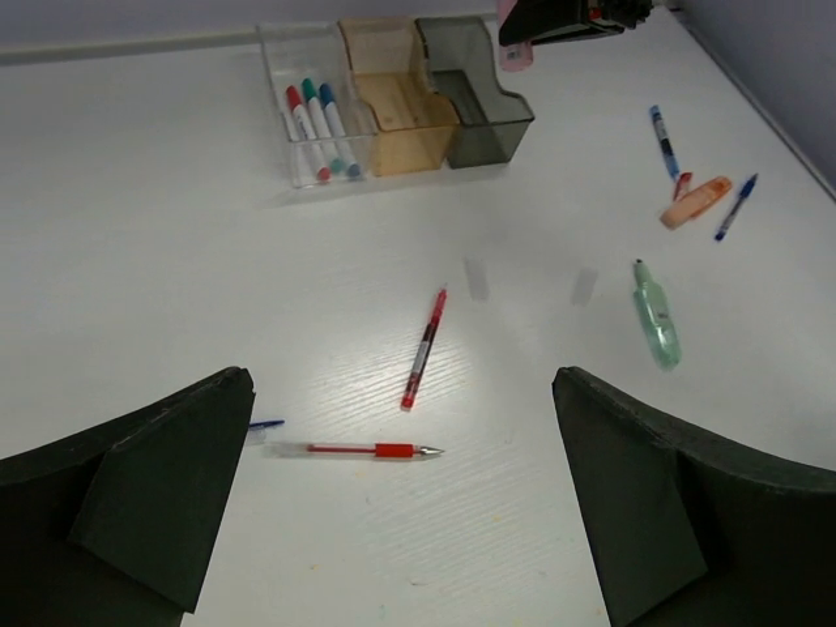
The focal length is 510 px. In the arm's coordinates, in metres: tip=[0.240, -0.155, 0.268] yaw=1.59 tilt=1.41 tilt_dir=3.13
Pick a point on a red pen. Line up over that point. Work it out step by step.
Red pen: pixel (419, 365)
Where the gripper would land: (351, 516)
Gap right in the picture ≈ 0.048 m
Gap up in the picture ≈ 0.118 m
Picture right, in the arm's axes = (cos(yaw), sin(yaw)) = (cos(1.59), sin(1.59)) = (-0.019, 1.000)
Picture up, in the arm's axes = (-sin(yaw), cos(yaw)) = (-1.000, -0.019)
Move = gap right * picture right + gap up * picture up = 0.048 * (-0.019, 1.000) + 0.118 * (-1.000, -0.019) = (-0.119, 0.046) m
Goal = tip + move = (0.240, -0.155) + (-0.119, 0.046) = (0.121, -0.109) m
Distance to move = sqrt((-0.119)^2 + 0.046^2) = 0.128 m
Already lined up (within 0.02 m)? 0.128 >= 0.02, so no
